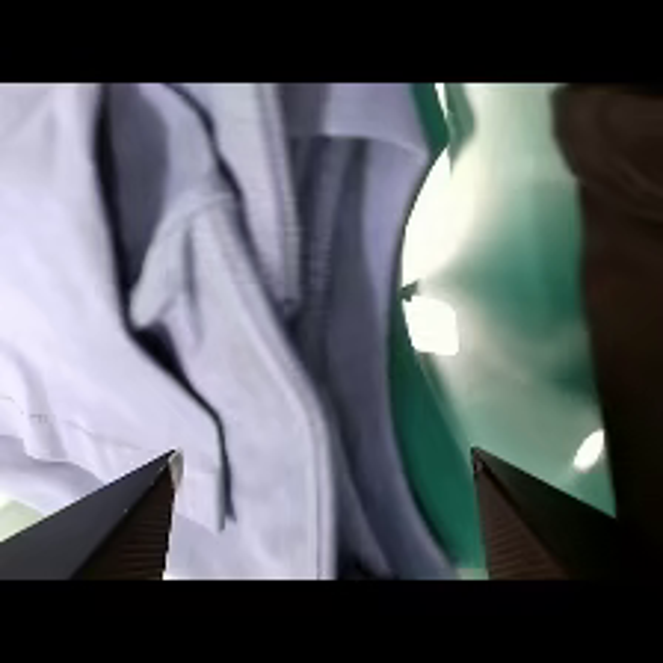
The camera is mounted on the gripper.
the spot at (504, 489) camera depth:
14.0 centimetres
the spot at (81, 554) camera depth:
11.5 centimetres
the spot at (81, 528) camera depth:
12.3 centimetres
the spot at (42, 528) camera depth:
12.3 centimetres
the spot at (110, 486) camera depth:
14.4 centimetres
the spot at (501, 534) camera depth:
14.5 centimetres
